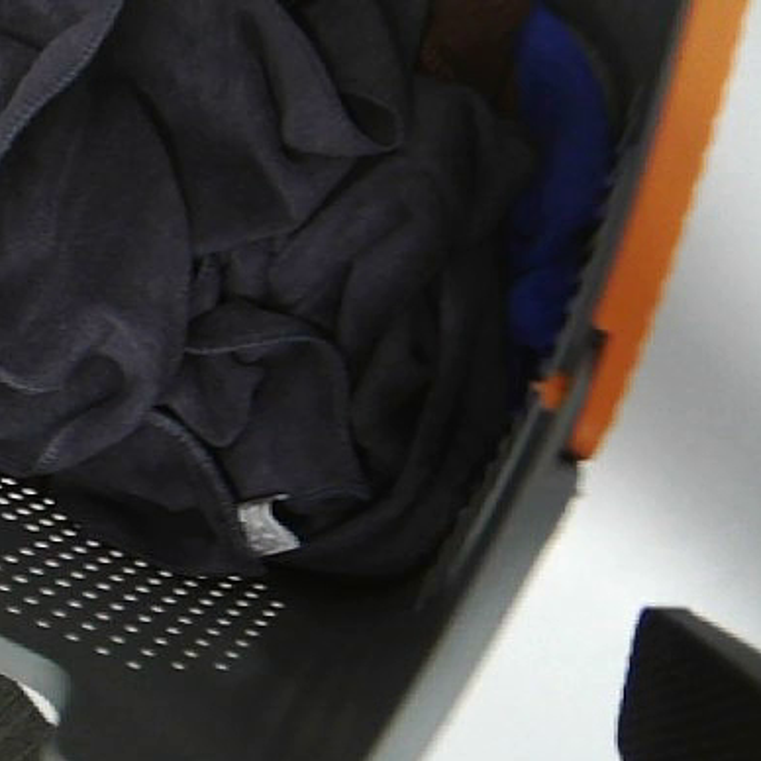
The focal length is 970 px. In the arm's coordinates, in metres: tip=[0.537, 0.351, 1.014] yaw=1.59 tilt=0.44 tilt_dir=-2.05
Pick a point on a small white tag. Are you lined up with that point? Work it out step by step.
Small white tag: at (267, 534)
Going straight down, the gripper lands at: (482, 428)
Error right in the picture ≈ -0.073 m
Error up in the picture ≈ -0.043 m
Picture right, in the arm's axes = (cos(yaw), sin(yaw)) = (cos(1.59), sin(1.59)) = (-0.019, 1.000)
Picture up, in the arm's axes = (-sin(yaw), cos(yaw)) = (-1.000, -0.019)
Move = error right · picture right + error up · picture up = -0.073 · (-0.019, 1.000) + (-0.043) · (-1.000, -0.019) = (0.044, -0.072) m
Goal = tip + move = (0.537, 0.351) + (0.044, -0.072) = (0.581, 0.279) m
Distance to move = √(0.044² + (-0.072)²) = 0.084 m
Lined up (within 0.02 m)? 0.084 ≥ 0.02, so no
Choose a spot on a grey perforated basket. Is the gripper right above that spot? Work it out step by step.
Grey perforated basket: at (244, 720)
Going straight down, the gripper lands at: (482, 428)
Error right in the picture ≈ -0.048 m
Error up in the picture ≈ -0.071 m
Picture right, in the arm's axes = (cos(yaw), sin(yaw)) = (cos(1.59), sin(1.59)) = (-0.019, 1.000)
Picture up, in the arm's axes = (-sin(yaw), cos(yaw)) = (-1.000, -0.019)
Move = error right · picture right + error up · picture up = -0.048 · (-0.019, 1.000) + (-0.071) · (-1.000, -0.019) = (0.072, -0.047) m
Goal = tip + move = (0.537, 0.351) + (0.072, -0.047) = (0.609, 0.304) m
Distance to move = √(0.072² + (-0.047)²) = 0.086 m
Lined up (within 0.02 m)? 0.086 ≥ 0.02, so no
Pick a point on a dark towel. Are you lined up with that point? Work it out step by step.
Dark towel: at (157, 250)
Going straight down, the gripper lands at: (482, 428)
Error right in the picture ≈ -0.102 m
Error up in the picture ≈ 0.058 m
Picture right, in the arm's axes = (cos(yaw), sin(yaw)) = (cos(1.59), sin(1.59)) = (-0.019, 1.000)
Picture up, in the arm's axes = (-sin(yaw), cos(yaw)) = (-1.000, -0.019)
Move = error right · picture right + error up · picture up = -0.102 · (-0.019, 1.000) + 0.058 · (-1.000, -0.019) = (-0.056, -0.103) m
Goal = tip + move = (0.537, 0.351) + (-0.056, -0.103) = (0.481, 0.248) m
Distance to move = √((-0.056)² + (-0.103)²) = 0.117 m
Lined up (within 0.02 m)? 0.117 ≥ 0.02, so no
